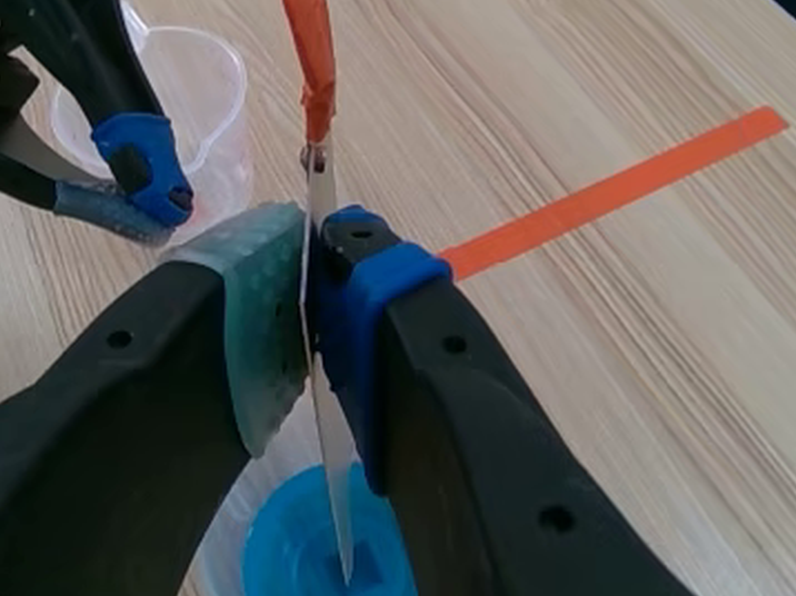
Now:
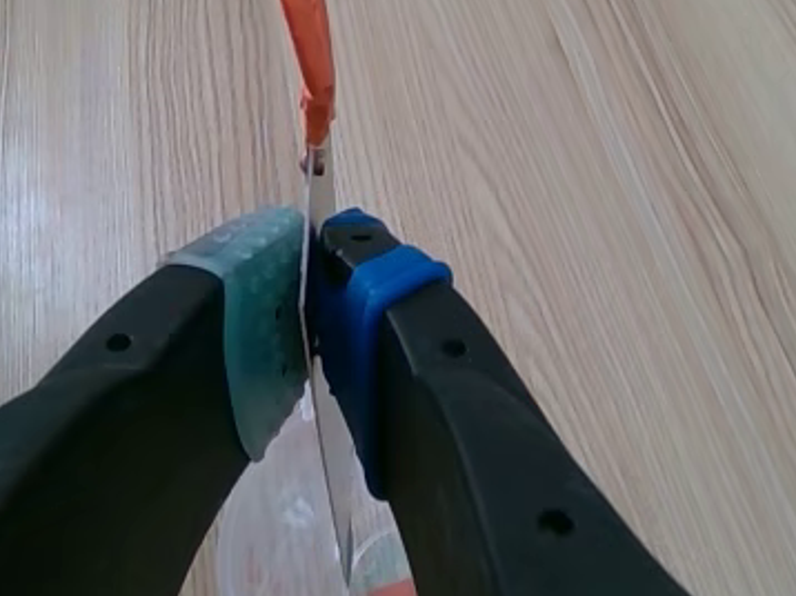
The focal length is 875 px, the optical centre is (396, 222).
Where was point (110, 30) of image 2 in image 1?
out of view
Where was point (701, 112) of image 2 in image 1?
out of view
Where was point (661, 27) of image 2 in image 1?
out of view
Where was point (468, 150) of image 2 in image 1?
out of view
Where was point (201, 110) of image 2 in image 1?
out of view
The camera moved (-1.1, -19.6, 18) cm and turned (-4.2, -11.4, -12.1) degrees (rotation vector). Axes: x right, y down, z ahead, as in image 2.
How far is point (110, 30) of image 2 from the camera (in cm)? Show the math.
In image 1: out of view, so can't triangulate
Depth ~ 48.8 cm
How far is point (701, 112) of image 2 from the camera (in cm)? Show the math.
In image 1: out of view, so can't triangulate
Depth ~ 42.0 cm
